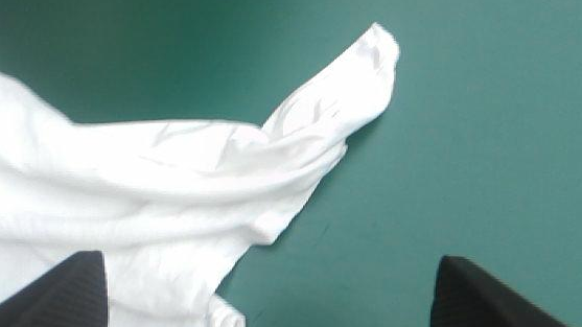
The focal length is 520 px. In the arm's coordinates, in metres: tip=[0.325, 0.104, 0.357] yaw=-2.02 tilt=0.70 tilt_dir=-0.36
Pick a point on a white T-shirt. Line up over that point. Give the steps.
White T-shirt: at (172, 199)
Going straight down, the gripper lands at: (290, 320)
Offset right in the image: about -0.093 m
Offset up in the image: about 0.089 m
Image right, in the arm's axes = (cos(yaw), sin(yaw)) = (cos(-2.02), sin(-2.02)) = (-0.434, -0.901)
Image up, in the arm's axes = (-sin(yaw), cos(yaw)) = (0.901, -0.434)
Move = offset right * image right + offset up * image up = -0.093 * (-0.434, -0.901) + 0.089 * (0.901, -0.434) = (0.121, 0.045) m
New position = tip + move = (0.325, 0.104) + (0.121, 0.045) = (0.446, 0.149) m
Distance to move = sqrt(0.121^2 + 0.045^2) = 0.129 m
Lined up to begin with (within 0.02 m)? 0.129 >= 0.02, so no
